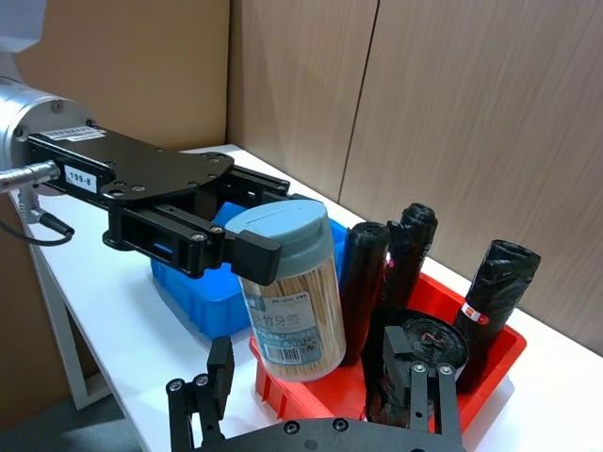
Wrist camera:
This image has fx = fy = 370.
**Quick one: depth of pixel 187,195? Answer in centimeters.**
17.4

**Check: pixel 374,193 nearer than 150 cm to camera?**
yes

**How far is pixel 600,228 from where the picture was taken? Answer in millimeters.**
445

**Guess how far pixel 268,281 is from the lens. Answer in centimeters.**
15.2

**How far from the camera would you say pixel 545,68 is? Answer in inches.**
17.5

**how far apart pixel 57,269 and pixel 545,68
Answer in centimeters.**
66.4

